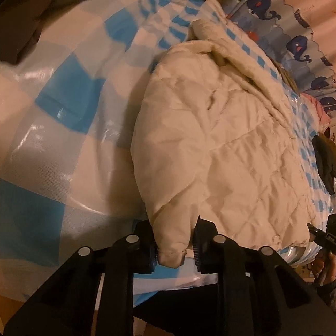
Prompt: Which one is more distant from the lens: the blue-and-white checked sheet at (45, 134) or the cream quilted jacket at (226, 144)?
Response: the cream quilted jacket

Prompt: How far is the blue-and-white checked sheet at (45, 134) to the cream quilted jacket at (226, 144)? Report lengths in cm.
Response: approximately 19.6cm

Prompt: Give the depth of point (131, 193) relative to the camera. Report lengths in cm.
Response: approximately 12.6cm

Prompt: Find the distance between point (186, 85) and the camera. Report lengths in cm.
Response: approximately 15.1cm

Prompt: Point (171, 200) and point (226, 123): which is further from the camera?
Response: point (226, 123)

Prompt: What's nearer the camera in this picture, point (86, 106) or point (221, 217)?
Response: point (86, 106)

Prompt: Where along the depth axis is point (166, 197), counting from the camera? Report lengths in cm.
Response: approximately 9.4cm

